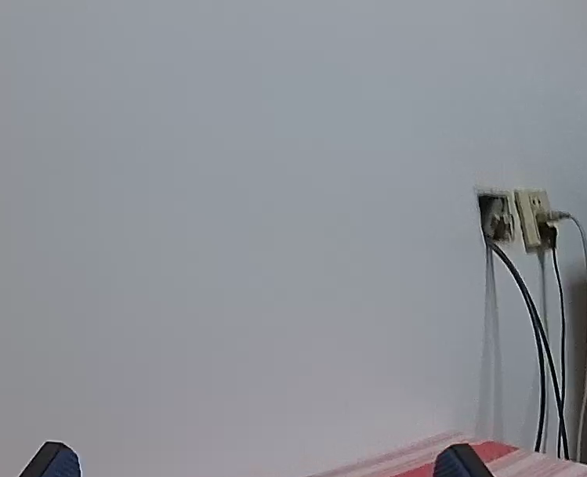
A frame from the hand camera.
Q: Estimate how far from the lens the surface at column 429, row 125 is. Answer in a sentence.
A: The camera sees the surface at column 429, row 125 at a depth of 0.592m.
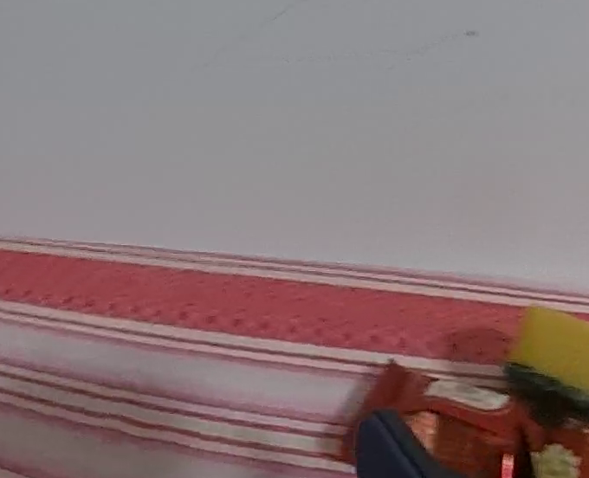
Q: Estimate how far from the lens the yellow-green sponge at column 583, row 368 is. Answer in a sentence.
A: The camera sees the yellow-green sponge at column 583, row 368 at a depth of 0.177m.
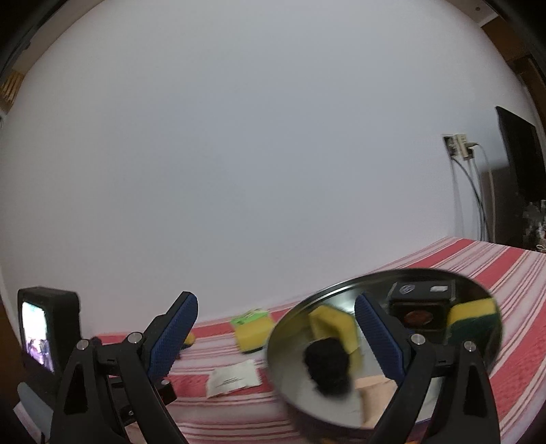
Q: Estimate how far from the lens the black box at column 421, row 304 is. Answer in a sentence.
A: The camera sees the black box at column 421, row 304 at a depth of 0.186m.
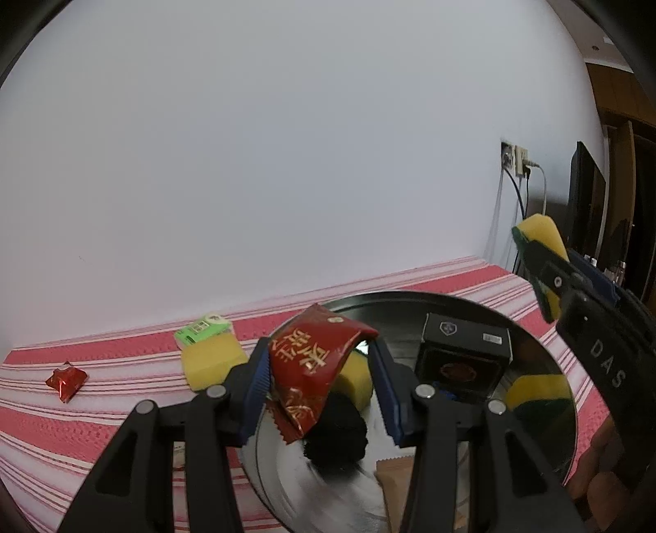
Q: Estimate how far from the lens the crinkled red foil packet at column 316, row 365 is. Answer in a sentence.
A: The camera sees the crinkled red foil packet at column 316, row 365 at a depth of 0.100m.
